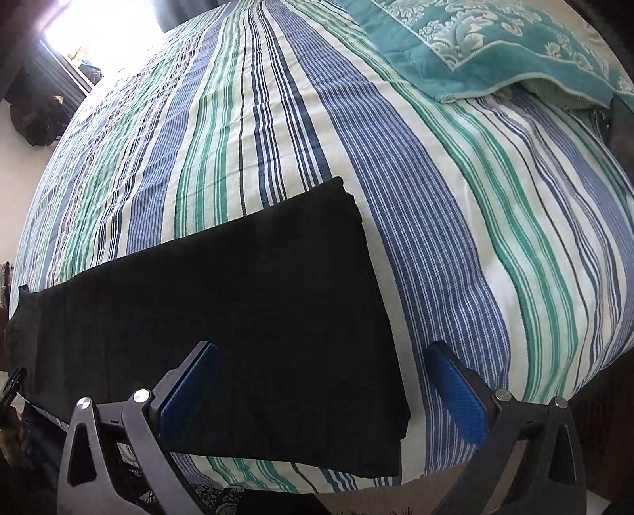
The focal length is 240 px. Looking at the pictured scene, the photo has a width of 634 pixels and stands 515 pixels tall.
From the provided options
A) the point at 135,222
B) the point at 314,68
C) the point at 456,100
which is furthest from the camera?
the point at 314,68

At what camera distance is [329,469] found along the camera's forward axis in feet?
0.343

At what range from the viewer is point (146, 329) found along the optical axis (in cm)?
12.3

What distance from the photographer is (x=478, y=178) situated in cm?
12.7

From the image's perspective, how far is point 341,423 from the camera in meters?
0.098

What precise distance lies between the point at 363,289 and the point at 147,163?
0.282 metres

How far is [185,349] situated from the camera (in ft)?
0.391

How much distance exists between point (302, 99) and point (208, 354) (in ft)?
0.710

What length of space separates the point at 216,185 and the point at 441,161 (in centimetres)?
16.3

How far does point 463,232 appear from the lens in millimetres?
121

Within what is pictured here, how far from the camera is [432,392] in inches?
4.00

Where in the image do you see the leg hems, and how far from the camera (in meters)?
(368, 284), 0.113 meters

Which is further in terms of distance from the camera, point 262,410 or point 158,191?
point 158,191

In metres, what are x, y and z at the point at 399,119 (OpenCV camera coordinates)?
(0.060, -0.117, 0.153)

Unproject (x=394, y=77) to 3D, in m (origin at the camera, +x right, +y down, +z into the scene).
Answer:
(0.073, -0.195, 0.176)

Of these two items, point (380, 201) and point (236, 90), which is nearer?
point (380, 201)

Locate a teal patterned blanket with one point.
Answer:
(496,44)

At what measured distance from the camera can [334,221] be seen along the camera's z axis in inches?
4.68

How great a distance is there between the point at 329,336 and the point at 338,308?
0.013m

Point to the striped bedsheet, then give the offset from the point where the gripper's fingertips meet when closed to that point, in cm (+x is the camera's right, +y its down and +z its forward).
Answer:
(455, 237), offset (7.4, -5.7, -0.8)
